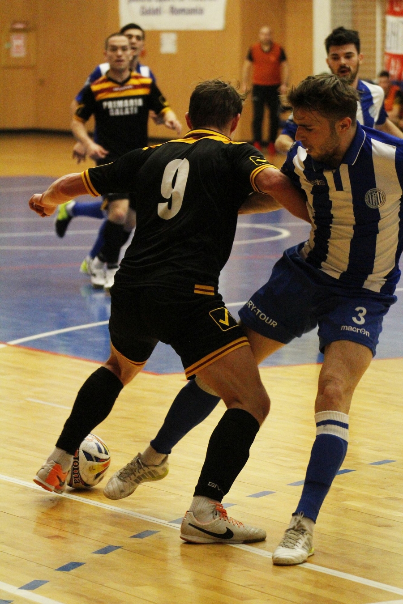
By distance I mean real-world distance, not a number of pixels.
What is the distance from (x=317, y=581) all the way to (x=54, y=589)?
2.74ft

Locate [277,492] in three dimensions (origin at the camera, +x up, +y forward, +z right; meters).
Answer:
(-0.77, 7.95, 0.31)

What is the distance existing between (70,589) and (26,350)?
6829mm

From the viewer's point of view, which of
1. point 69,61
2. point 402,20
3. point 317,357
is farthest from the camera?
point 69,61

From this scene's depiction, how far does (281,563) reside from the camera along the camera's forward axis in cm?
646

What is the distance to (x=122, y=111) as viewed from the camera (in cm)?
1742

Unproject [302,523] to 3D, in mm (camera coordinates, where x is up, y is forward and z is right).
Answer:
(-744, 6609, 339)

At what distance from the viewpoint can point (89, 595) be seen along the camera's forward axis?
596cm

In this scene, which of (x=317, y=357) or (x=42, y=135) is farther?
(x=42, y=135)

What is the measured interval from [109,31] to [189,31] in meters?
4.00

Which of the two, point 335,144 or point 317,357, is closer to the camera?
point 335,144

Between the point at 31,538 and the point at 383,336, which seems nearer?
the point at 31,538

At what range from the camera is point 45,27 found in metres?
48.4

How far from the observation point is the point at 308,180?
7094mm

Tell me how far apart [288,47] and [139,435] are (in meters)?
30.9

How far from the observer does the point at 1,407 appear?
10344 mm

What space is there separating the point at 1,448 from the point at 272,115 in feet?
94.9

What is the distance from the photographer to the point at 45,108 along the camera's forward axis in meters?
49.5

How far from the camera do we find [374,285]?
7176mm

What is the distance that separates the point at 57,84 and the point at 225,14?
34.0 ft

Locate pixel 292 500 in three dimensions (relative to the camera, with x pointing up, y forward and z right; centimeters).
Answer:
(-78, 777, 36)

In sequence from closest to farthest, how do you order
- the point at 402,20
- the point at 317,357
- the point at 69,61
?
the point at 317,357 < the point at 402,20 < the point at 69,61

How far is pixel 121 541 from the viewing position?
693 centimetres
